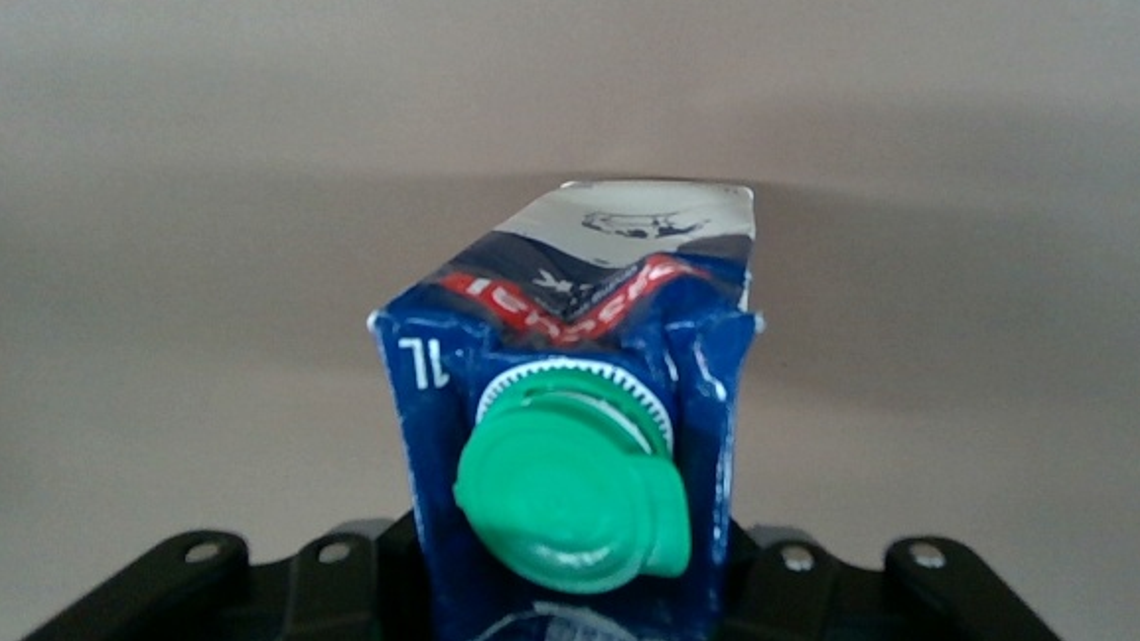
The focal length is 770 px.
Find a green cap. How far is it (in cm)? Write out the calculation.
Position in the image: (570, 488)
Endpoints: (542, 369), (591, 593)
Size in pixels = √((591 − 542)² + (593 − 369)²) = 229 px
Physical size ≈ 2.9 cm
Depth = focal length × physical size ÷ size in pixels = 770 × 2.9 ÷ 229 = 9.8 cm
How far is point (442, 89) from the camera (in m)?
0.318
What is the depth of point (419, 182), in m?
0.329
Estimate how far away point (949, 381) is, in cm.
34.1
